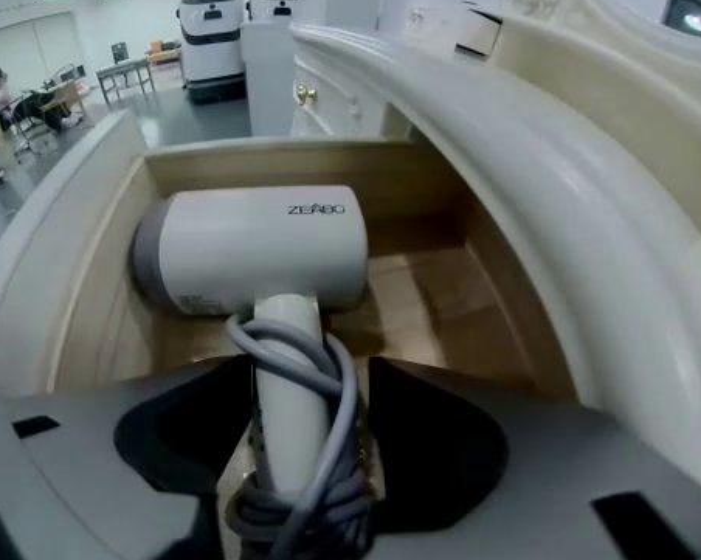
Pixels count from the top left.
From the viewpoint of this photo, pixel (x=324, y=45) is 17.7 centimeters away.
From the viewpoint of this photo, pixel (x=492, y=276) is 19.2 centimeters away.
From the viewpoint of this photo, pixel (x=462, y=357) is 16.3 centimeters away.
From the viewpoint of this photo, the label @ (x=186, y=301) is 10.6 centimeters away.
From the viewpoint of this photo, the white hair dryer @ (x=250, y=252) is 10.2 centimeters away.
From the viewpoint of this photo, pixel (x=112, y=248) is 7.8 centimeters away.
